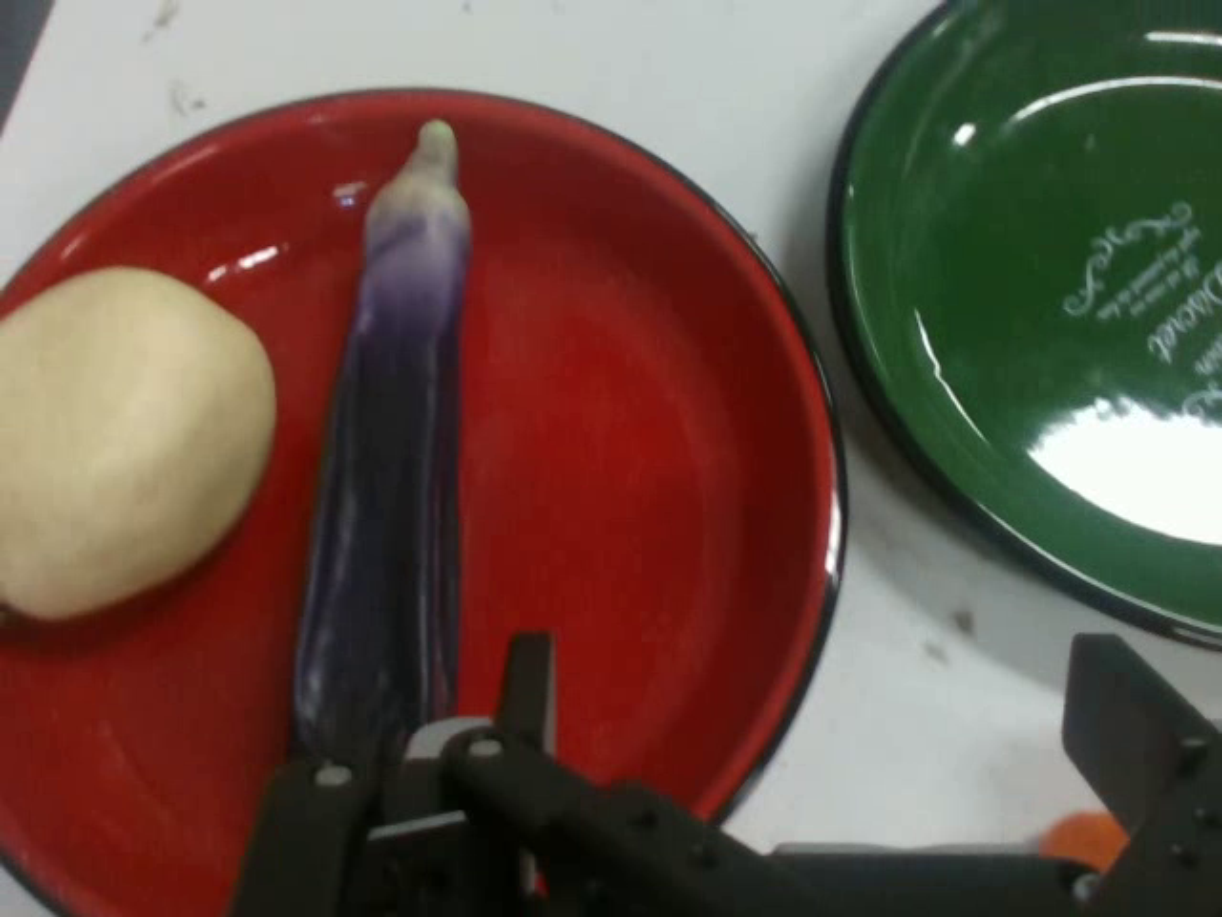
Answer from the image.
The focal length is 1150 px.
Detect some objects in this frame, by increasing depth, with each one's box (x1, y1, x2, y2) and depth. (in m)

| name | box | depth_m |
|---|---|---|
| orange object | [1039, 814, 1128, 871] | 0.270 |
| beige round vegetable | [0, 267, 275, 619] | 0.278 |
| purple eggplant | [292, 122, 470, 766] | 0.283 |
| red plate | [0, 92, 844, 917] | 0.329 |
| green plate | [829, 0, 1222, 648] | 0.352 |

